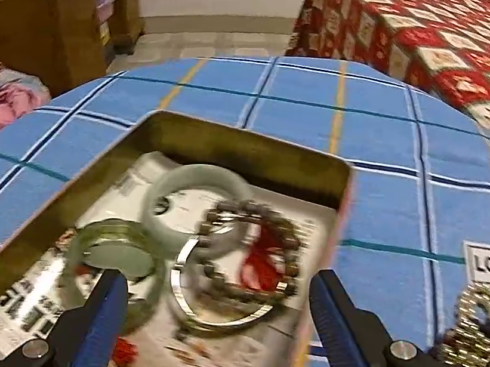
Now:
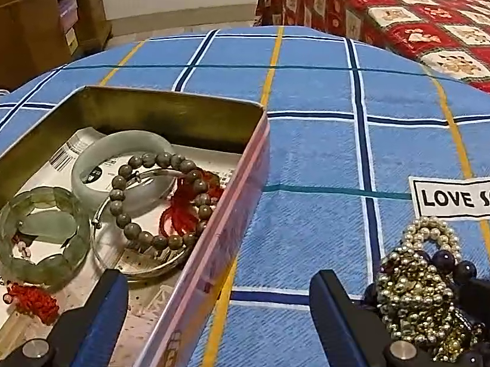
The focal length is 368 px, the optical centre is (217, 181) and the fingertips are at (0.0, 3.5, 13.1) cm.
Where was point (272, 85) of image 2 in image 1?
[340, 130]
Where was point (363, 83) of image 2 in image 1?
[425, 138]
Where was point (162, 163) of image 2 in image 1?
[249, 211]
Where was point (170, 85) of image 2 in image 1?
[237, 114]
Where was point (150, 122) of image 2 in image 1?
[223, 156]
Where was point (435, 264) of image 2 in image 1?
[485, 330]
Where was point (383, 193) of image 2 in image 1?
[442, 255]
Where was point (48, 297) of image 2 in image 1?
[124, 342]
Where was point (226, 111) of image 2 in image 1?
[303, 157]
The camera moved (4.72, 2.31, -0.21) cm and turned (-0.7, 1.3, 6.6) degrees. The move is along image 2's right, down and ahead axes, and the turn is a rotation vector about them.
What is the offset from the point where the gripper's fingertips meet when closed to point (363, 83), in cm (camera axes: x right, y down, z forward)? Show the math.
Match in image 1: (425, 138)
Lens distortion: too large to triangulate
Depth ≈ 30.2 cm
Right of the camera ≈ 13.1 cm
Down from the camera ≈ -8.7 cm
From the fingertips = (right, down, depth) - fingertips = (13.1, -8.7, 30.2) - (0.0, 3.5, 13.1) = (13.1, -12.2, 17.1) cm
Between the fingers? no
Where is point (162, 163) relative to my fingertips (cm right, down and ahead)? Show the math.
Match in image 1: (249, 211)
Lens distortion: small
Without the rotation = (249, 211) rotated by (0.7, -1.3, -6.6) degrees = (244, 203)
Disparity in x = 244 - 162 = 82 px
Pixels from centre = 244 - 217 = 27 px
Depth = (focal length * move right - pixels from centre * move ahead) / disparity = (368 * 4.72 - 27 * (-0.21)) / 82 = (1736.96 - (-5.67)) / 82 = 1742.63 / 82 = 21.3 cm
Right of the camera = (x - centre x) * depth / focal length = (162 - 217) * 21.3 / 368 = -3.2 cm
Down from the camera = (y - centre y) * depth / focal length = (163 - 181) * 21.3 / 368 = -1.0 cm
From the fingertips = (right, down, depth) - fingertips = (-3.2, -1.0, 21.3) - (0.0, 3.5, 13.1) = (-3.2, -4.5, 8.2) cm
Between the fingers? no
